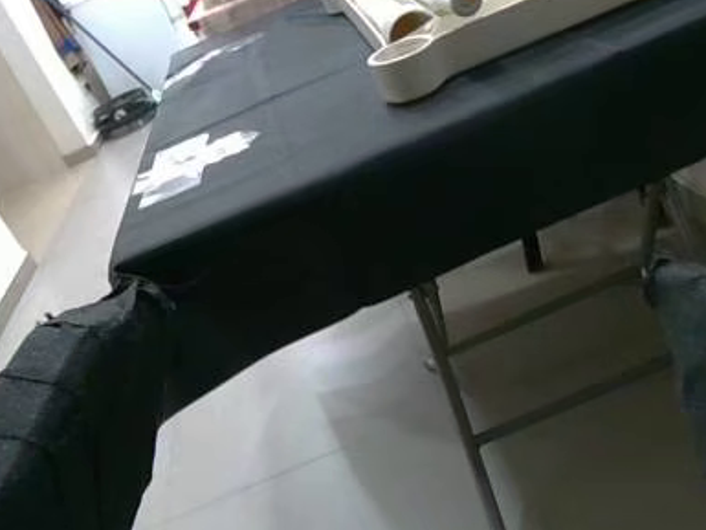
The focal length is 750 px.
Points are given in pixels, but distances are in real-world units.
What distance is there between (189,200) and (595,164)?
0.971ft

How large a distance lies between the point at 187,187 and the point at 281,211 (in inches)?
5.29

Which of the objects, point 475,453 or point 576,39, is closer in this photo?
point 576,39

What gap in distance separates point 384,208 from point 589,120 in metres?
0.151

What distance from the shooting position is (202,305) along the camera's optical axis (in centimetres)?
50.7

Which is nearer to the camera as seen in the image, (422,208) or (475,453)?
(422,208)

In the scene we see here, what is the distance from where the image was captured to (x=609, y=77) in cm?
49.8

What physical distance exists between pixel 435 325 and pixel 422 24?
1.621ft

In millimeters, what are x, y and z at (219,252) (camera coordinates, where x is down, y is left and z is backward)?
(-9, 88, -500)

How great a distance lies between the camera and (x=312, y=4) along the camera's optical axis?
45.48 inches

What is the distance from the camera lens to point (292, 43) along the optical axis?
0.946 metres

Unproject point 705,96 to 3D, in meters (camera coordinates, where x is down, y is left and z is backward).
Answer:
(-0.116, -0.242, -0.506)

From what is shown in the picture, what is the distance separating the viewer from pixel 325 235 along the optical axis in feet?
1.657

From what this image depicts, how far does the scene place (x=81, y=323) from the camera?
0.084m

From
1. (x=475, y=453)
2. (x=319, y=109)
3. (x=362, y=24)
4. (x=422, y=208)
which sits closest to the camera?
(x=422, y=208)

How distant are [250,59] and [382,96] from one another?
39.8 centimetres

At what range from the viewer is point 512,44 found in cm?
58.5

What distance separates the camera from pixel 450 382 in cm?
103.4

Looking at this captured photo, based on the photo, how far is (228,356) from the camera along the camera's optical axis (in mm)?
518

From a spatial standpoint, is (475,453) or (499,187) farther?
(475,453)

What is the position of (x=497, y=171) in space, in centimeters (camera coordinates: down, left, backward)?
(-6.3, -9.8, -50.5)

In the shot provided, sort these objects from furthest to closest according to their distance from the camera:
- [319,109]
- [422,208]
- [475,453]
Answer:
1. [475,453]
2. [319,109]
3. [422,208]
